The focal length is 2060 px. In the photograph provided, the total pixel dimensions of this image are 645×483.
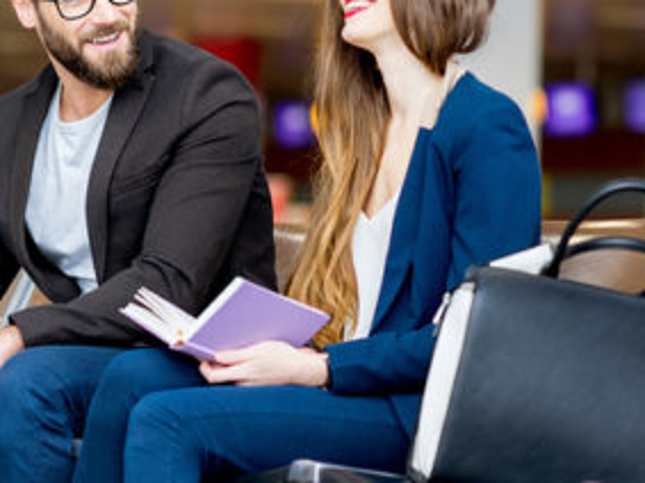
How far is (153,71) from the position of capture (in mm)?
3002

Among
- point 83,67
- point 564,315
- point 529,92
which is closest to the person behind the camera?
point 564,315

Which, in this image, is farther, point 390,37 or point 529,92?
point 529,92

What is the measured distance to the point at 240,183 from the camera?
9.65 ft

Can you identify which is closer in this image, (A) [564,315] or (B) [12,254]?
(A) [564,315]

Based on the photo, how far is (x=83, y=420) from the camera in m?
2.74

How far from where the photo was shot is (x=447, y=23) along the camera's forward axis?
2.77 meters

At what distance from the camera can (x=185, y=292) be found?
284 cm

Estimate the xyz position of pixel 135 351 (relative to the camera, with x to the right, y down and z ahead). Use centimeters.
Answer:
(-24, 14, 262)

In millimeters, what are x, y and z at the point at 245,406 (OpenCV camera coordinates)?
(-95, 203, 2517)

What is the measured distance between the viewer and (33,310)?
2.83m

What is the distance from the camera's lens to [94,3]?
291 centimetres

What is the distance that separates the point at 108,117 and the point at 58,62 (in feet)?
0.37

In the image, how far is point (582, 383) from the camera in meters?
2.43

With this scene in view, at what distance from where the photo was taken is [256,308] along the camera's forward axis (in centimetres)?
257

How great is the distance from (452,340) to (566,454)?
197 mm

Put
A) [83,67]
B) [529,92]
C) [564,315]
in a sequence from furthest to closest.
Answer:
[529,92] → [83,67] → [564,315]

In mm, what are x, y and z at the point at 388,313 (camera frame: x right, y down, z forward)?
(87, 95, 2714)

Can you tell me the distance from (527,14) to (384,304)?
207 inches

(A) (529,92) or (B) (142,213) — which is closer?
(B) (142,213)

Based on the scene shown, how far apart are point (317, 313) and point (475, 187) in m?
0.25

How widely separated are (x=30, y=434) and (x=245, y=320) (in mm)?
324

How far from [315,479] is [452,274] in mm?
375
